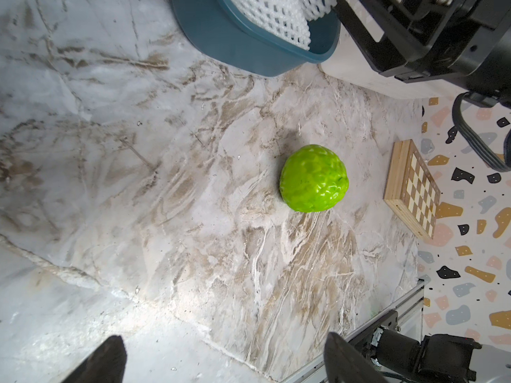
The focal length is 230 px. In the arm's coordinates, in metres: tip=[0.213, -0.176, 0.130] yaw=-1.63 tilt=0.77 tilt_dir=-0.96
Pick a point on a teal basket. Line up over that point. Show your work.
Teal basket: at (219, 30)
Going straight down, the gripper lands at: (138, 278)
Error right in the picture ≈ 0.051 m
Error up in the picture ≈ 0.183 m
Picture right, in the arm's axes = (cos(yaw), sin(yaw)) = (cos(-1.63), sin(-1.63)) = (-0.059, -0.998)
Picture up, in the arm's axes = (-sin(yaw), cos(yaw)) = (0.998, -0.059)
Move = error right * picture right + error up * picture up = 0.051 * (-0.059, -0.998) + 0.183 * (0.998, -0.059) = (0.180, -0.062) m
New position = tip + move = (0.213, -0.176) + (0.180, -0.062) = (0.393, -0.238) m
Distance to move = sqrt(0.180^2 + (-0.062)^2) = 0.190 m
Lined up before the move (within 0.02 m)? 0.190 >= 0.02, so no
